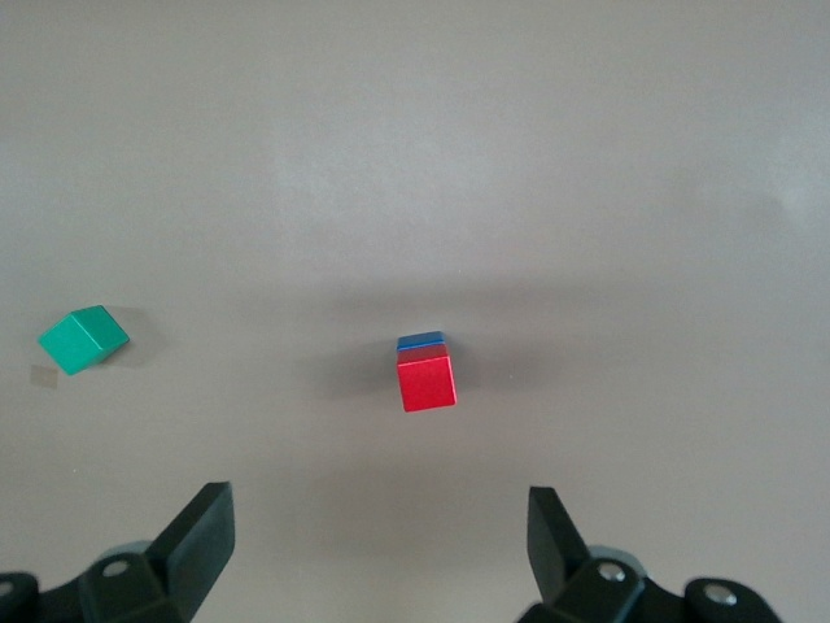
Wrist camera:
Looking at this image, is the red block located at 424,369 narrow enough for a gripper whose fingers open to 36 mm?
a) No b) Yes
a
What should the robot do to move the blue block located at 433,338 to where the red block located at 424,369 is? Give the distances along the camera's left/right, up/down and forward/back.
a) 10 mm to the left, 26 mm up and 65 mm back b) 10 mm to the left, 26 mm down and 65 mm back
b
